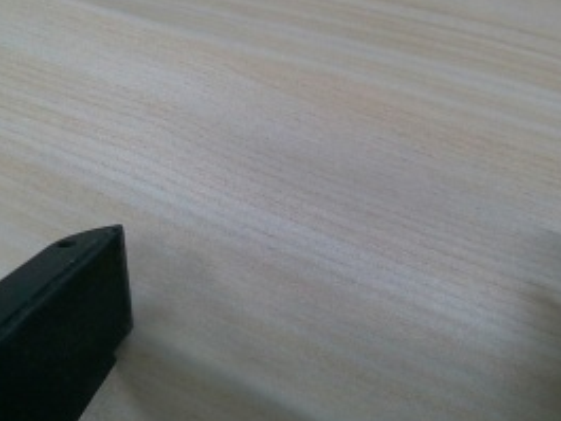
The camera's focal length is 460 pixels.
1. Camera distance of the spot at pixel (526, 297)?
3.9 inches
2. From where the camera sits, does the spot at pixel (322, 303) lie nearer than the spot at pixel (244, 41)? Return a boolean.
True
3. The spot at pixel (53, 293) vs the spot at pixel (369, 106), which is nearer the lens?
The spot at pixel (53, 293)
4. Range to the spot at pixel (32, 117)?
5.0 inches
